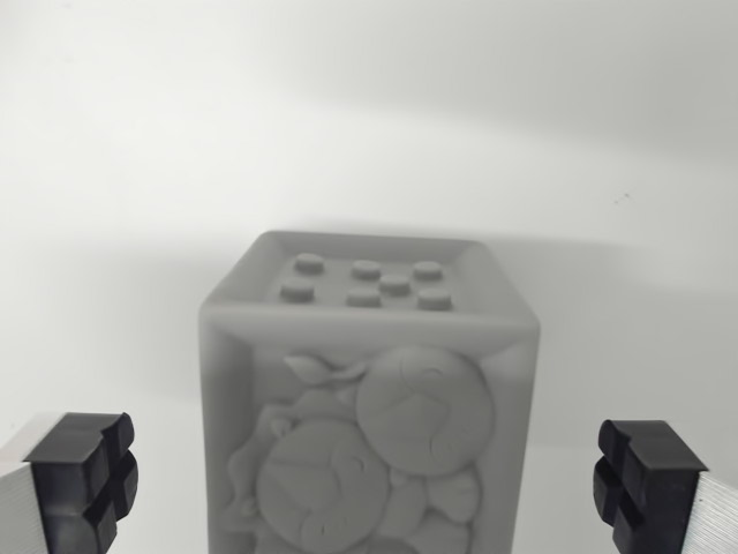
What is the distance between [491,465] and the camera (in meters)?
0.10

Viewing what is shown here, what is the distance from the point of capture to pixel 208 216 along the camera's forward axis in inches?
5.49

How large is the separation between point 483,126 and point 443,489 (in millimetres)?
79

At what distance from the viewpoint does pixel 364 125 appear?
134 millimetres

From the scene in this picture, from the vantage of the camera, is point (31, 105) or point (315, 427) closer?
point (315, 427)

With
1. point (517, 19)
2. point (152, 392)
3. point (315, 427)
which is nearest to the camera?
point (315, 427)

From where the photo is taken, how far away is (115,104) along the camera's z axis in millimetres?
132

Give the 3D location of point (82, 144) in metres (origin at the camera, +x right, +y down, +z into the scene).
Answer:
(-0.068, -0.031, 0.135)

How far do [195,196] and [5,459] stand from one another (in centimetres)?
7.0

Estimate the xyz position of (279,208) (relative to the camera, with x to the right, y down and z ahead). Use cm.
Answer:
(-2.3, -1.7, 13.9)

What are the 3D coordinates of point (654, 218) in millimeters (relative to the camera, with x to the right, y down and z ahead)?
(66, -14, 140)

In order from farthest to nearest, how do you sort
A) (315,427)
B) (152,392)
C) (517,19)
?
(152,392) → (517,19) → (315,427)

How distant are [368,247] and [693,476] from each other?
0.08m

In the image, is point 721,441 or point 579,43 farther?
point 721,441

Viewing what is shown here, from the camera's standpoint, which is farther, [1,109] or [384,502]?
[1,109]

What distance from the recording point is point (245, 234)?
0.462 ft

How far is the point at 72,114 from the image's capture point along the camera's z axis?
13.3cm

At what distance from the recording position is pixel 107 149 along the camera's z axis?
0.443 feet

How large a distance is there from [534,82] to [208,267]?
8.8cm

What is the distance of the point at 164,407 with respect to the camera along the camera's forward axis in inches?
6.05

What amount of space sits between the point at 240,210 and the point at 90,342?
5.2 centimetres

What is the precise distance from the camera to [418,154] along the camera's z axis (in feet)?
0.44
